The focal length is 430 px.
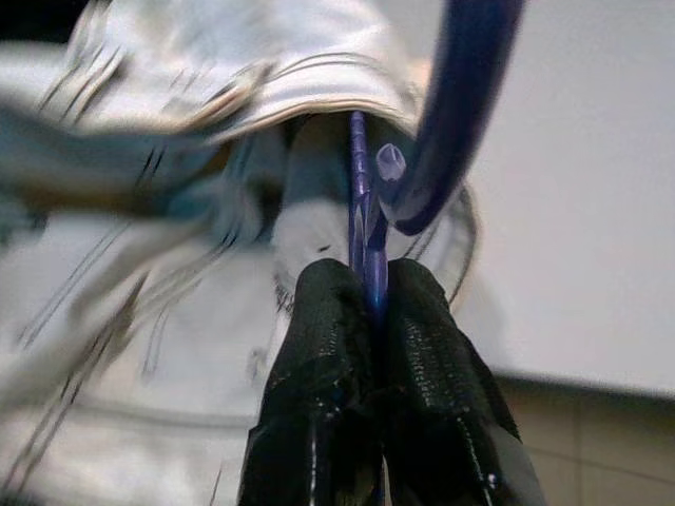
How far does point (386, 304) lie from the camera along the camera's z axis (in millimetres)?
79

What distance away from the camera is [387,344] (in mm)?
71

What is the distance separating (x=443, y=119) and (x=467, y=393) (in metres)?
0.04

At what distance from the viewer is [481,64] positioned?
0.06m

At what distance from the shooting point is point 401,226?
6.5 cm

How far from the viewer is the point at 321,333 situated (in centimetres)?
6.6

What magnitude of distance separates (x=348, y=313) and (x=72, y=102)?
16.3 cm

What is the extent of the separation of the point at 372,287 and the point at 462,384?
0.03m

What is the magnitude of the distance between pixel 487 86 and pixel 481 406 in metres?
0.04

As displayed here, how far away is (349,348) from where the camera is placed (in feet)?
0.21

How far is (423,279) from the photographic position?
8.4 centimetres

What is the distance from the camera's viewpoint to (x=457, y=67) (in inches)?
2.22

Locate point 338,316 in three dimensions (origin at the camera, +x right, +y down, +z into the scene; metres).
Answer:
(0.001, 0.011, 0.070)

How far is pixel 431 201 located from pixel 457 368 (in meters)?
0.02

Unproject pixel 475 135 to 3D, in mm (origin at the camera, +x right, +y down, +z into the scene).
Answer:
(19, -15, 58)

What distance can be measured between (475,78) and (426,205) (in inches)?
0.69

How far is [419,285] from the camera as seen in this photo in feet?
0.26

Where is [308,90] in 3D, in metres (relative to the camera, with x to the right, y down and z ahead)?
(-0.009, -0.060, 0.163)
